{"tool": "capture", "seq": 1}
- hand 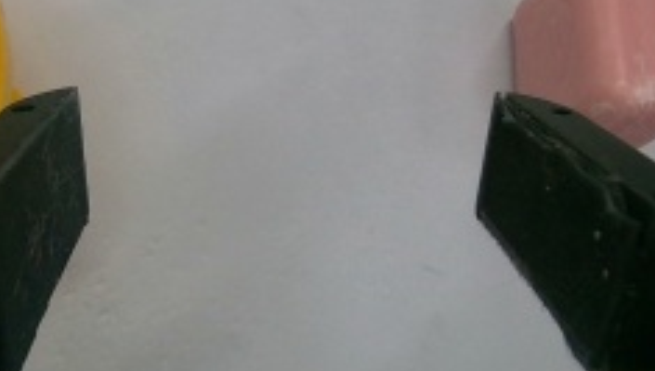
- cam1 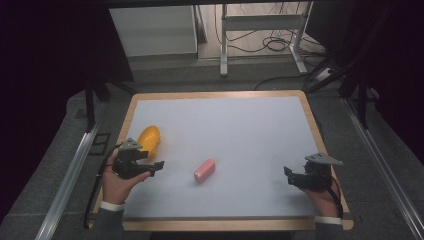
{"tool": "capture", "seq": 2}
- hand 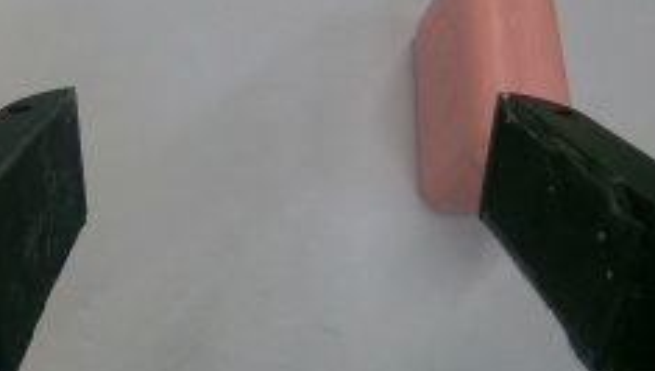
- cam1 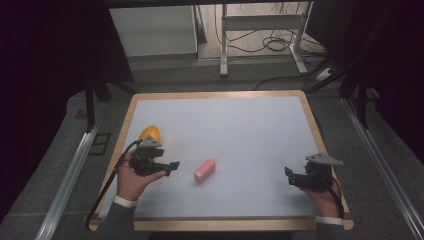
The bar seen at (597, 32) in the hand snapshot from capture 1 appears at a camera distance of 20 centimetres.
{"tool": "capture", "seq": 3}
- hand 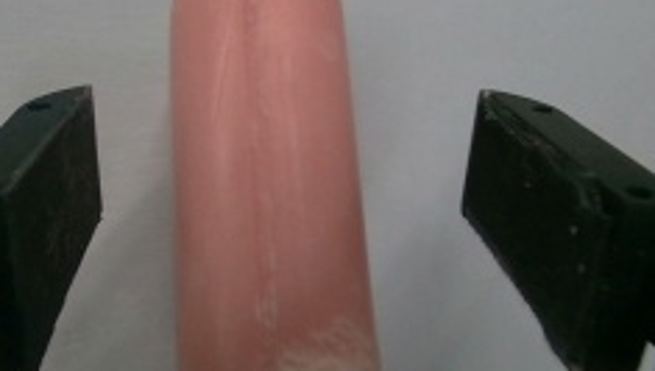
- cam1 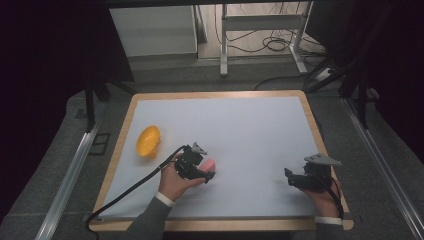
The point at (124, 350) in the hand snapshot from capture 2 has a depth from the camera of 18 centimetres.
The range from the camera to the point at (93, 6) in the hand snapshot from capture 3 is 14 centimetres.
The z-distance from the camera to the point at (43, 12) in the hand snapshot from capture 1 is 21 centimetres.
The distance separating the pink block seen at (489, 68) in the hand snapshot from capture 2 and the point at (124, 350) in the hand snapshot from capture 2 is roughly 14 centimetres.
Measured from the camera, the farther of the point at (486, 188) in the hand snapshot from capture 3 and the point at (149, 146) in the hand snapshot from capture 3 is the point at (149, 146) in the hand snapshot from capture 3.
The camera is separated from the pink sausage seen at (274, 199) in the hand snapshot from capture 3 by 9 centimetres.
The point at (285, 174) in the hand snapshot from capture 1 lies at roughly 21 centimetres from the camera.
